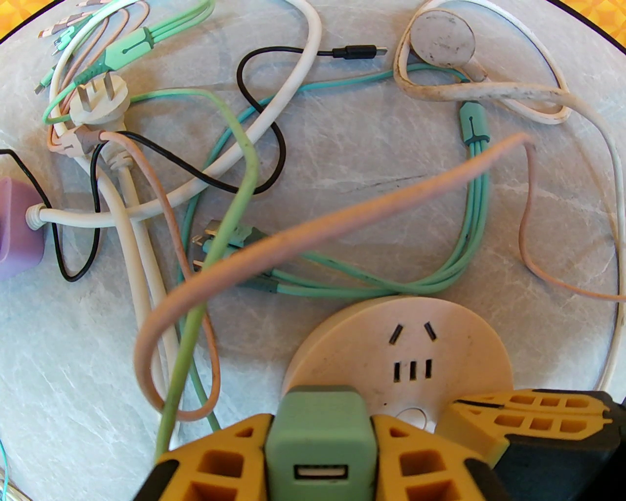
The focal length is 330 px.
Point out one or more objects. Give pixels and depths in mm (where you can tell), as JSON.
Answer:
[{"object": "green cube plug", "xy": [320, 430], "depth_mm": 66}, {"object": "loose white three-pin plug", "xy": [97, 101], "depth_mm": 114}, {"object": "pink cable", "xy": [342, 216]}]

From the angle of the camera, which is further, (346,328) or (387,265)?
(387,265)

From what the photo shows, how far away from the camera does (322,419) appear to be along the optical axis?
0.239ft

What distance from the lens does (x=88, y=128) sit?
0.115 metres

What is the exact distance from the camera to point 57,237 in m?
0.135

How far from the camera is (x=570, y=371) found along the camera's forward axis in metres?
0.143

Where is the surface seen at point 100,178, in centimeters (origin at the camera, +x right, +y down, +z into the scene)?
(-9.8, -3.8, 12.3)

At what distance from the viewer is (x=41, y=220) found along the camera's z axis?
126mm

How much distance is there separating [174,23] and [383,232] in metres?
0.142

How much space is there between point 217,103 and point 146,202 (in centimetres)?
5.8

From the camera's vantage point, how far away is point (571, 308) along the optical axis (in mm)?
146

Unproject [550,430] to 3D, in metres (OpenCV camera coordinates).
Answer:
(0.071, 0.051, 0.066)

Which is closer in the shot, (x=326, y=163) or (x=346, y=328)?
(x=346, y=328)

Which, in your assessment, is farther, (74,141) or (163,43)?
(163,43)

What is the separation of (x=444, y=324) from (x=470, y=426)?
0.040 metres

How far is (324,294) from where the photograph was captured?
137 millimetres

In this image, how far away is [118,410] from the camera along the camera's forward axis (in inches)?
5.24

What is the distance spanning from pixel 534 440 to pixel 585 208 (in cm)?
16.7
